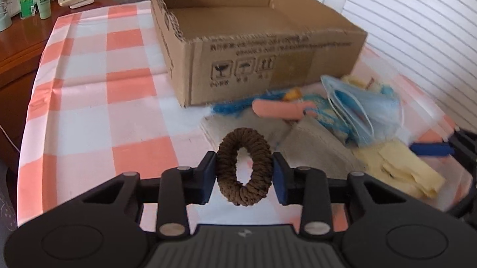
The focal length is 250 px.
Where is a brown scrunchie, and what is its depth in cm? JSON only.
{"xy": [246, 195], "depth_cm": 13.2}
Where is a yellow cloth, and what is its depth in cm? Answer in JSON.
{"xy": [391, 162], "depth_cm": 22.4}
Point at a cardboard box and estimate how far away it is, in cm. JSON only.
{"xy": [235, 37], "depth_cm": 21.0}
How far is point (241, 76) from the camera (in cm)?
24.4
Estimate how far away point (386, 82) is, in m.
0.36
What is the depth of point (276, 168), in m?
0.12
